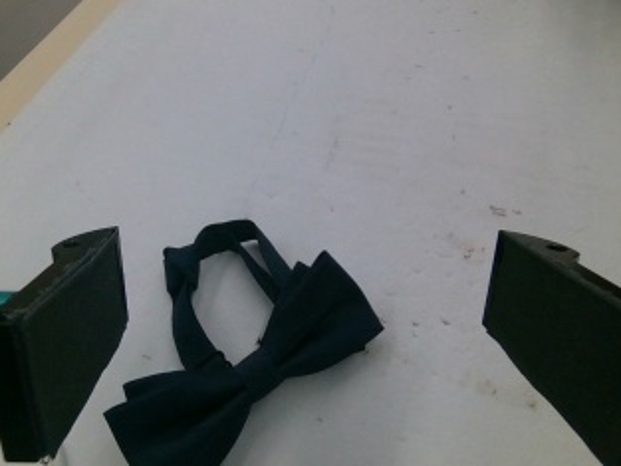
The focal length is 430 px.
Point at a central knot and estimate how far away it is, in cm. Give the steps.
Location: (256, 371)
Endpoints: (246, 357), (269, 390)
Size in pixels = √((269 − 246)² + (390 − 357)²) = 40 px
True size ≈ 1.6 cm
Distance = focal length × true size ÷ size in pixels = 430 × 1.6 ÷ 40 = 17.2 cm
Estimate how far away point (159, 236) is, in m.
0.25
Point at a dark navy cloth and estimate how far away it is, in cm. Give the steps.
Location: (179, 421)
Endpoints: (110, 421), (324, 252)
Size in pixels = √((324 − 110)² + (421 − 252)²) = 273 px
True size ≈ 11.1 cm
Distance = focal length × true size ÷ size in pixels = 430 × 11.1 ÷ 273 = 17.5 cm
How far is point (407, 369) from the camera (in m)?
0.20
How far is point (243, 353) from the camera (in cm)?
20.8
